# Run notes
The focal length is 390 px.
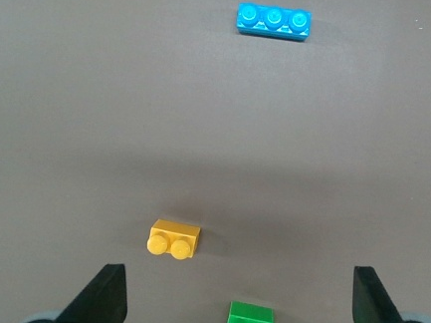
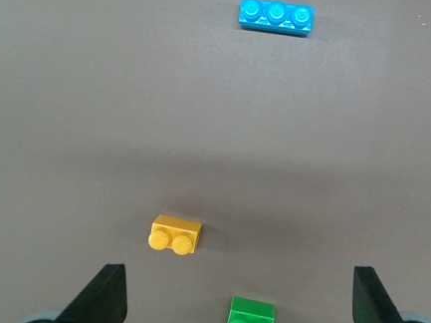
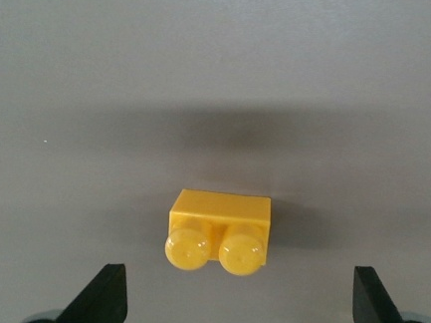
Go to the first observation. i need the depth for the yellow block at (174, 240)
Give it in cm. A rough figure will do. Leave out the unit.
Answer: 52
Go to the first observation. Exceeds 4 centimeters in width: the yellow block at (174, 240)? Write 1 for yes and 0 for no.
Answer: 1
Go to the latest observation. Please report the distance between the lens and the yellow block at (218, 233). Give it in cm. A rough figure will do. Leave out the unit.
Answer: 23
